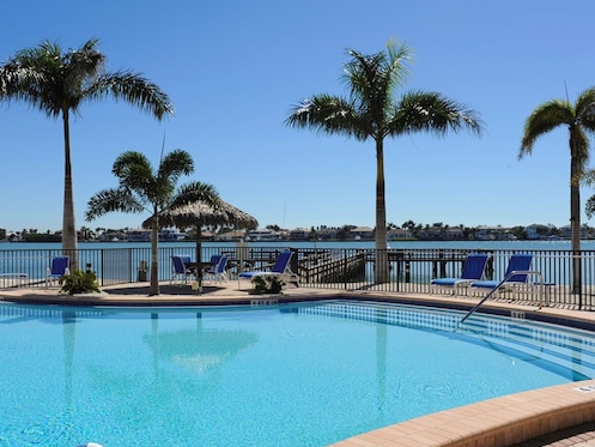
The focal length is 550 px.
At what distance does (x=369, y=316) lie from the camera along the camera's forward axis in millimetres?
10983

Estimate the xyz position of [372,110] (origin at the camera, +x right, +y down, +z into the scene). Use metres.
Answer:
(2.25, -3.36, 16.53)

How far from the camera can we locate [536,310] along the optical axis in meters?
9.54

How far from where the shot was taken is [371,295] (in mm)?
12532

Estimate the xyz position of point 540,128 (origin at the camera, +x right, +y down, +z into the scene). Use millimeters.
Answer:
(6688, -2603, 15266)

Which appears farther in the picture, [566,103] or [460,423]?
[566,103]

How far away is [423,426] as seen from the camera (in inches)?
140

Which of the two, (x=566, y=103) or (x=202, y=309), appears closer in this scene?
(x=202, y=309)

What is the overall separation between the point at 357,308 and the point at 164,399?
6966 mm

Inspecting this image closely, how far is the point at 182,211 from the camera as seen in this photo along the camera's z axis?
1484cm

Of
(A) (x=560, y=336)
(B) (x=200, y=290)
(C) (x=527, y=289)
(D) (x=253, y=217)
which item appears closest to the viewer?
(A) (x=560, y=336)

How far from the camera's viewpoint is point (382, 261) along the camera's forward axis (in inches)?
622

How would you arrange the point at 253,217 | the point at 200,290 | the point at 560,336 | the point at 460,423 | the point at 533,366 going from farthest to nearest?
the point at 253,217 → the point at 200,290 → the point at 560,336 → the point at 533,366 → the point at 460,423

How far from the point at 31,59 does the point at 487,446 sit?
1709 centimetres

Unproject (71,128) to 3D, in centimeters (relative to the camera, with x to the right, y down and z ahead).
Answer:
(-684, -286, 1672)

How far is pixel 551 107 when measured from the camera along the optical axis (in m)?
14.9

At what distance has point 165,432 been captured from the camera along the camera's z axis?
15.3 ft

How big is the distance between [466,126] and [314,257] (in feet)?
27.3

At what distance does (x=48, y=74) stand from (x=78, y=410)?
13809 mm

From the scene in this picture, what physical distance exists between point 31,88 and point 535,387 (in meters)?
15.9

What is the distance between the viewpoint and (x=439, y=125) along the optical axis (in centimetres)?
1641

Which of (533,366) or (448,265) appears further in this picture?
(448,265)

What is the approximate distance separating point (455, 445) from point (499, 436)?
1.41ft
